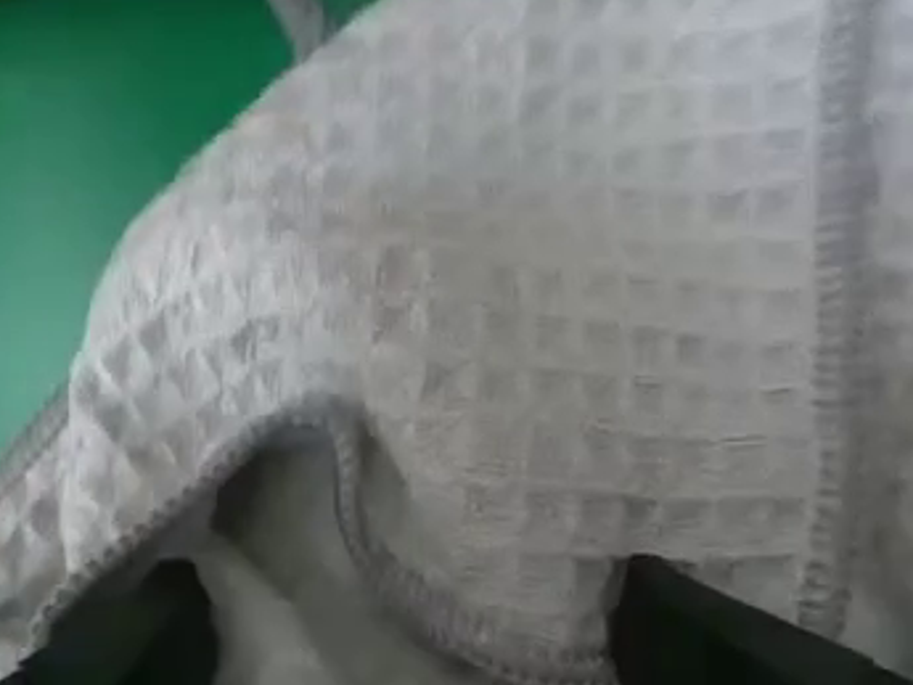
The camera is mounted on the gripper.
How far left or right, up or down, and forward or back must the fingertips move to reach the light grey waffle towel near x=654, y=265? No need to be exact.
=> right by 3 centimeters / up by 4 centimeters / forward by 2 centimeters
